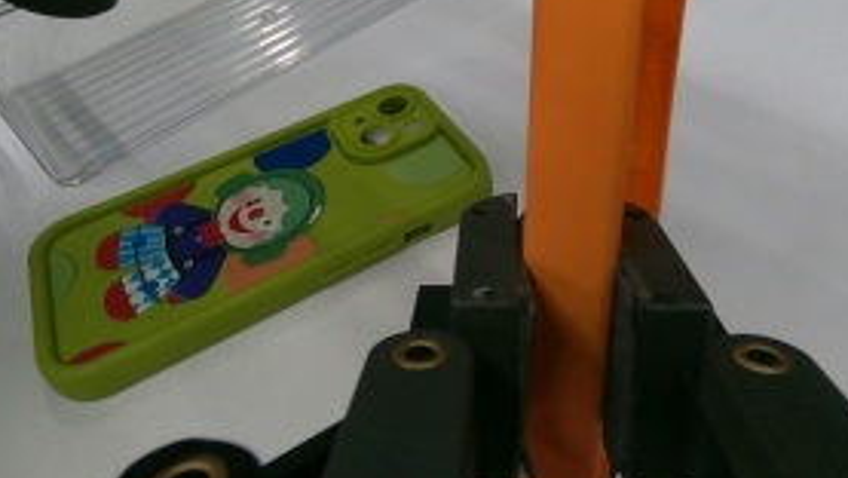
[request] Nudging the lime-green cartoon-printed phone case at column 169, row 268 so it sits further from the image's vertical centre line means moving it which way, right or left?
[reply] left
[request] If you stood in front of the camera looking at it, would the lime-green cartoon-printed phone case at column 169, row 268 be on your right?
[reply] yes
